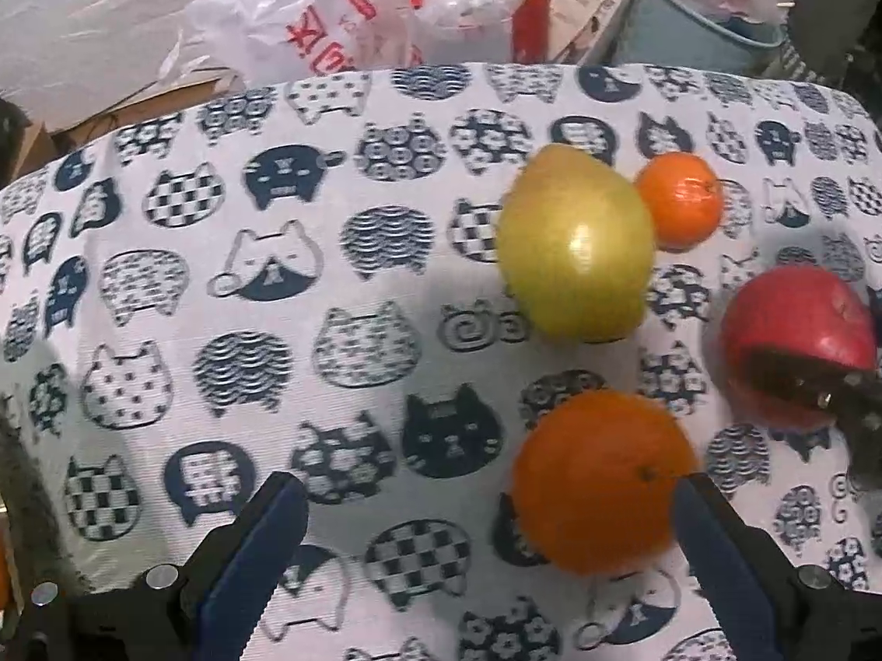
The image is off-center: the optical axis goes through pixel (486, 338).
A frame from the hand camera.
Give three numbers, x, y, z, in centimeters: the position of the dark red apple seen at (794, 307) relative to the camera, with axes x right, y down, z forward.
[12.0, -1.4, 15.8]
